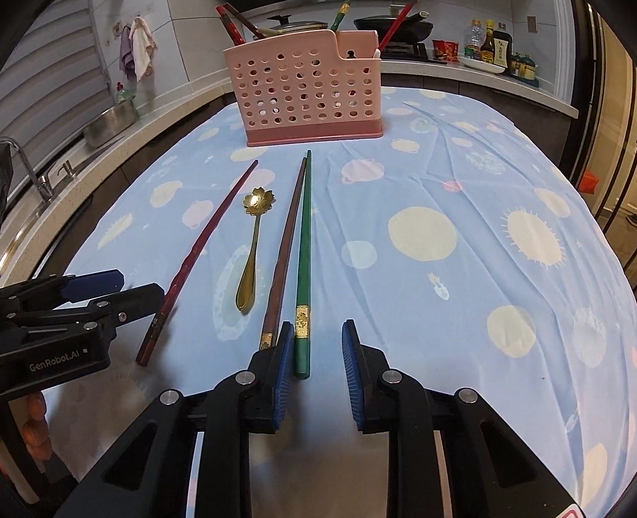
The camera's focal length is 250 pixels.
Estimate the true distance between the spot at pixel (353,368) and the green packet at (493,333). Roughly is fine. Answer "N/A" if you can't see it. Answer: N/A
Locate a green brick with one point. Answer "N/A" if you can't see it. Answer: N/A
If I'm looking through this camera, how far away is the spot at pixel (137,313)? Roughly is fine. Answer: Around 5 inches
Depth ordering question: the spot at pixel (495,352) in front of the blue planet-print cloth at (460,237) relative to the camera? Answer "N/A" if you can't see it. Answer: Yes
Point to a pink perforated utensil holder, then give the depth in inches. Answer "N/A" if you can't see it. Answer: (305,85), 10 inches
